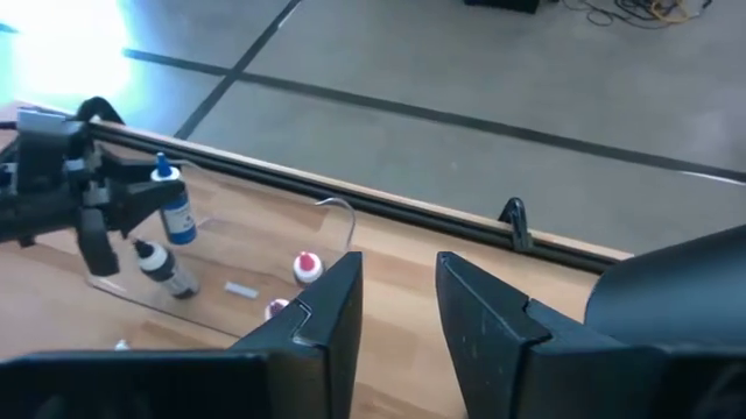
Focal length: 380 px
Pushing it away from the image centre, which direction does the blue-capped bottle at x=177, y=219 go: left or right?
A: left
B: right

A: left

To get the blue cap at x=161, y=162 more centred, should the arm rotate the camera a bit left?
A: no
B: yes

B: yes

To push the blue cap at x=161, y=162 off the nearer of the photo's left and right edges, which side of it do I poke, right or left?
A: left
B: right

B: right

